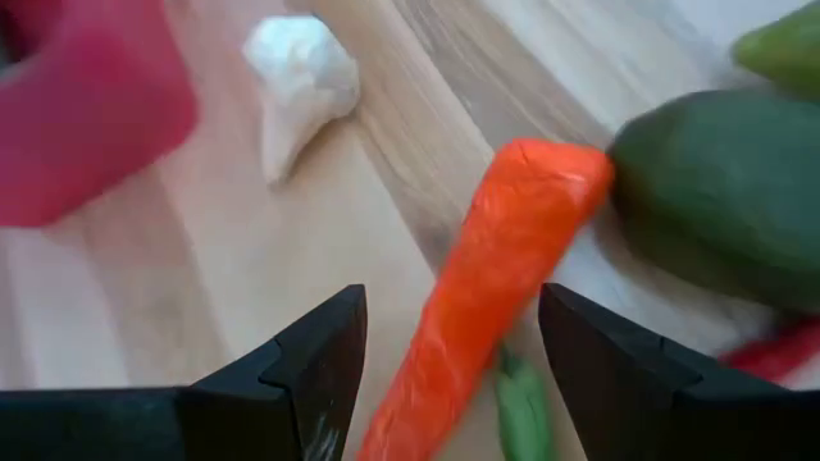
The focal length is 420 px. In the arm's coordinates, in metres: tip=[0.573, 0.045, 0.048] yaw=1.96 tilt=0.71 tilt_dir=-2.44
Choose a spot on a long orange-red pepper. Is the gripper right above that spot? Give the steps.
Long orange-red pepper: at (493, 277)
Where the gripper would land: (466, 309)
Offset right in the image ~ 0.008 m
Offset up in the image ~ 0.010 m
Image right, in the arm's axes = (cos(yaw), sin(yaw)) = (cos(1.96), sin(1.96)) = (-0.379, 0.925)
Image up, in the arm's axes = (-sin(yaw), cos(yaw)) = (-0.925, -0.379)
Move = offset right * image right + offset up * image up = 0.008 * (-0.379, 0.925) + 0.010 * (-0.925, -0.379) = (-0.012, 0.004) m
New position = tip + move = (0.573, 0.045) + (-0.012, 0.004) = (0.561, 0.049) m
Length of the move = sqrt((-0.012)**2 + 0.004**2) = 0.013 m
Lined up (within 0.02 m)? 0.013 < 0.02, so yes
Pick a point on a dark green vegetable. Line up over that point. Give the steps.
Dark green vegetable: at (718, 192)
Where the gripper would land: (466, 309)
Offset right in the image ~ 0.066 m
Offset up in the image ~ 0.026 m
Image right, in the arm's axes = (cos(yaw), sin(yaw)) = (cos(1.96), sin(1.96)) = (-0.379, 0.925)
Image up, in the arm's axes = (-sin(yaw), cos(yaw)) = (-0.925, -0.379)
Move = offset right * image right + offset up * image up = 0.066 * (-0.379, 0.925) + 0.026 * (-0.925, -0.379) = (-0.049, 0.051) m
New position = tip + move = (0.573, 0.045) + (-0.049, 0.051) = (0.524, 0.096) m
Length of the move = sqrt((-0.049)**2 + 0.051**2) = 0.071 m
Lined up already (within 0.02 m)? 0.071 >= 0.02, so no
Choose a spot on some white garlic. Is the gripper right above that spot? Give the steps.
White garlic: at (301, 77)
Where the gripper would land: (466, 309)
Offset right in the image ~ -0.055 m
Offset up in the image ~ 0.084 m
Image right, in the arm's axes = (cos(yaw), sin(yaw)) = (cos(1.96), sin(1.96)) = (-0.379, 0.925)
Image up, in the arm's axes = (-sin(yaw), cos(yaw)) = (-0.925, -0.379)
Move = offset right * image right + offset up * image up = -0.055 * (-0.379, 0.925) + 0.084 * (-0.925, -0.379) = (-0.057, -0.083) m
New position = tip + move = (0.573, 0.045) + (-0.057, -0.083) = (0.516, -0.038) m
Length of the move = sqrt((-0.057)**2 + (-0.083)**2) = 0.101 m
Lined up (within 0.02 m)? 0.101 >= 0.02, so no
